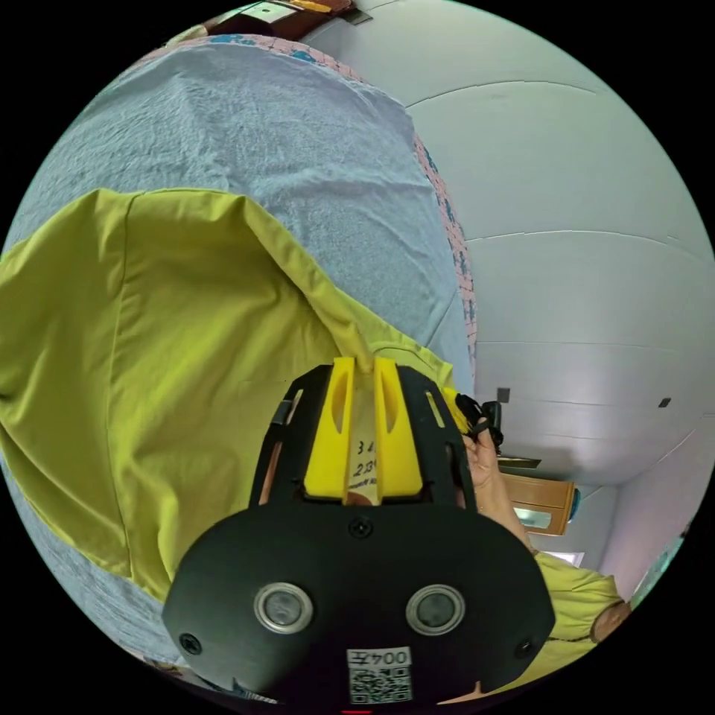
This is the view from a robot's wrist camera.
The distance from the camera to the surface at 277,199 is 0.159 metres.
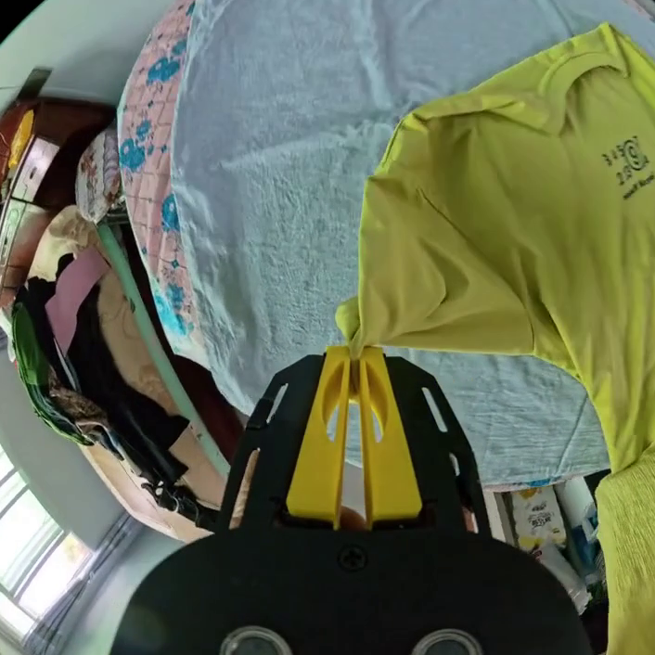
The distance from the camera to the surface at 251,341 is 0.401 metres.
